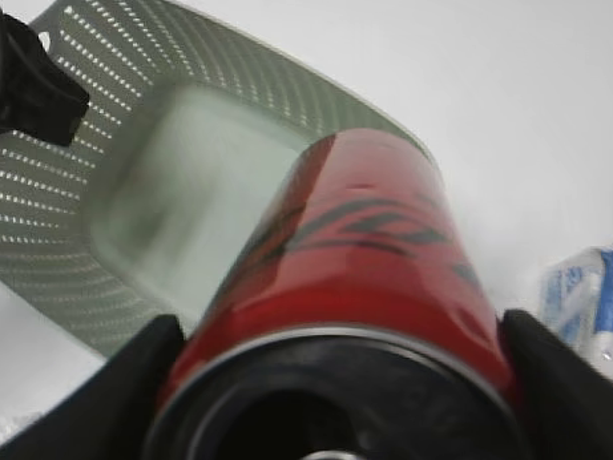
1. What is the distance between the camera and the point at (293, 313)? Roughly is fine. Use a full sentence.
The point at (293, 313) sits 3 in from the camera.
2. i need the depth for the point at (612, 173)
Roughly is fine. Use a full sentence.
As far as I can tell, the point at (612, 173) is 16 in from the camera.
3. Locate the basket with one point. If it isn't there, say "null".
(28, 216)
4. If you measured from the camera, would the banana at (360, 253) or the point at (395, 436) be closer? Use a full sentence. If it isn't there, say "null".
null
